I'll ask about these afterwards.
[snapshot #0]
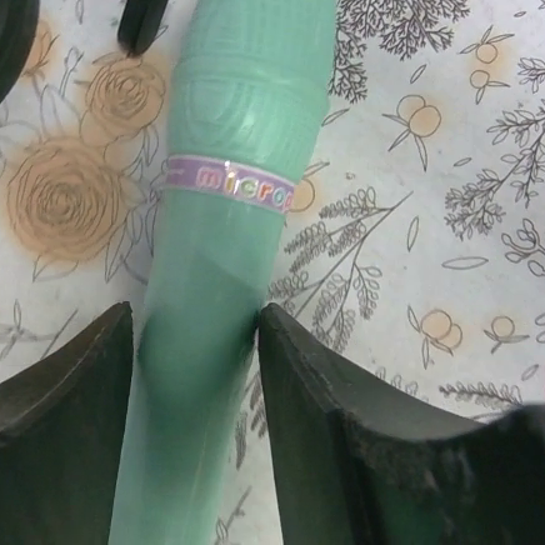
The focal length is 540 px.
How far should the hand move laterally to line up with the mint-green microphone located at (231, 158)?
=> Right 0.009m.
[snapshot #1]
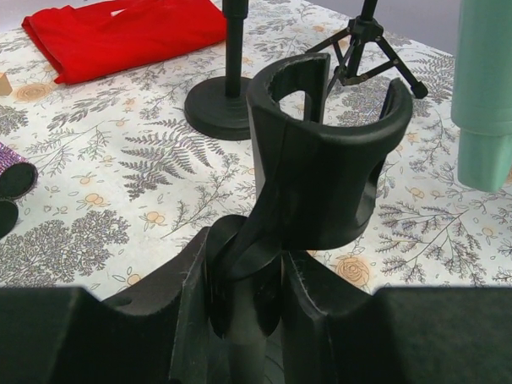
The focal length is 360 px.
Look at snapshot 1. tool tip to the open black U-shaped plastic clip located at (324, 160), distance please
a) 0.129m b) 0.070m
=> b)
